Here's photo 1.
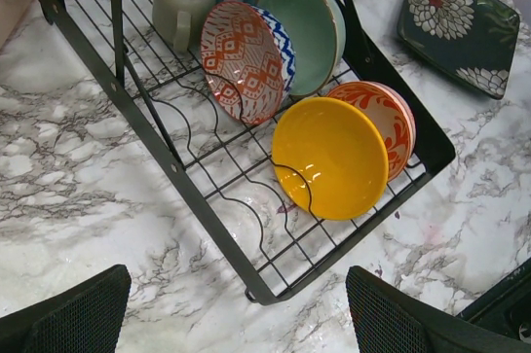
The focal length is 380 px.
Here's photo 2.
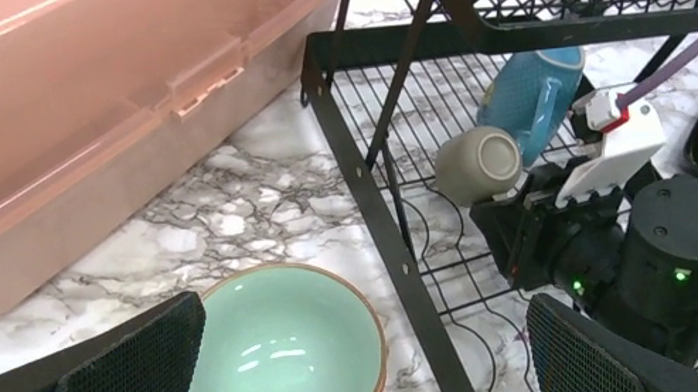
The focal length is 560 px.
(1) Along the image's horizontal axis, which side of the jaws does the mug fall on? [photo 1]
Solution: left
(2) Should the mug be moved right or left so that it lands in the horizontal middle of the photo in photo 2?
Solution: left
